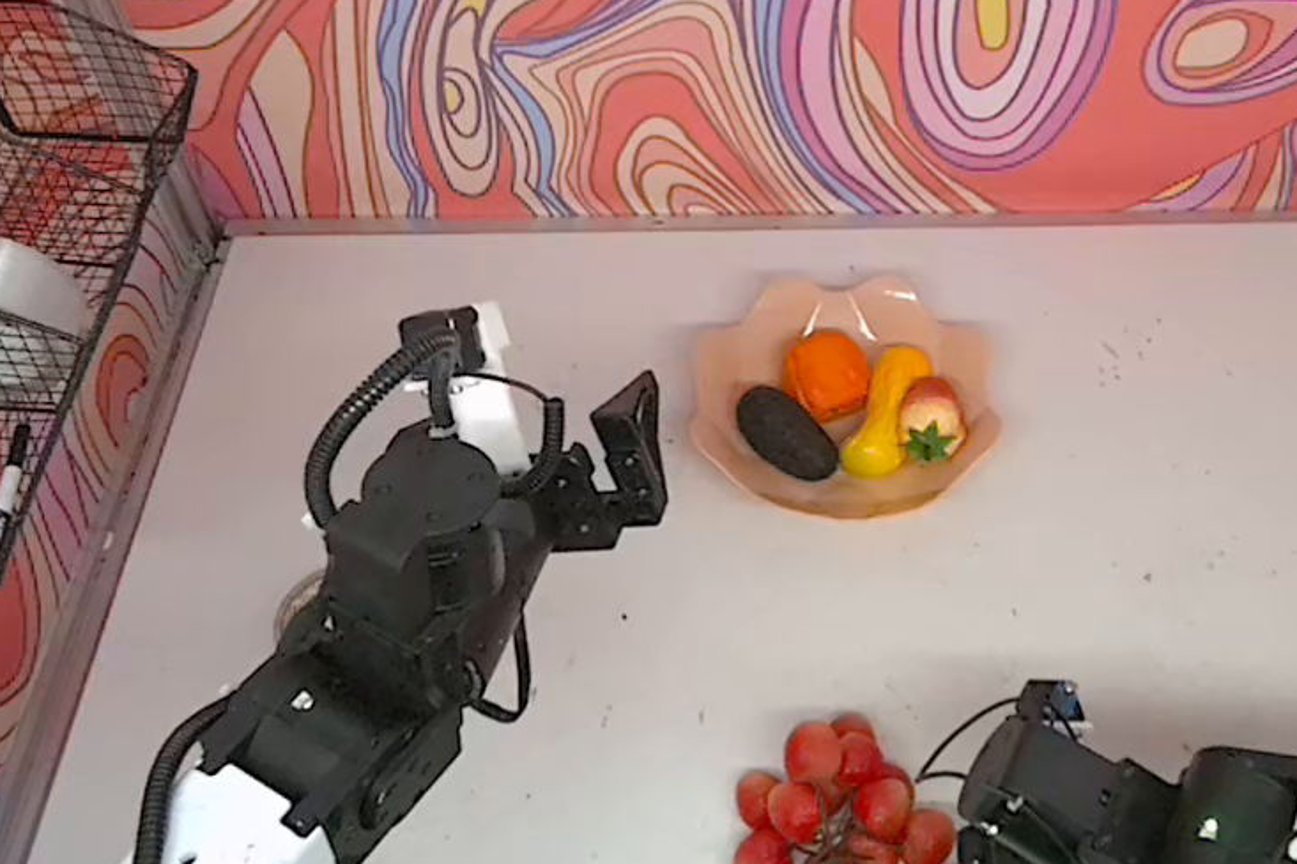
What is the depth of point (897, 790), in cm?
82.6
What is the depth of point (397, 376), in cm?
49.7
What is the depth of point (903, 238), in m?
1.26
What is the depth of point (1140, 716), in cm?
91.9
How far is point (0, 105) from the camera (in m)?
0.90
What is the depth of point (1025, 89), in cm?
118.0
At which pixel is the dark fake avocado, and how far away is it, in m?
(795, 438), 1.030 m
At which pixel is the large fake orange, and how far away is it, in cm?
(828, 369), 105.1 cm
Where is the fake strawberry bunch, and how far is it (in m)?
(851, 852), 0.828 m
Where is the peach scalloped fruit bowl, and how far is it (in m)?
(729, 358), 1.094 m
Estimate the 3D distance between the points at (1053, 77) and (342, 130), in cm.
65.1
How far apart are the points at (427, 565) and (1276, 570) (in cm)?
71.9
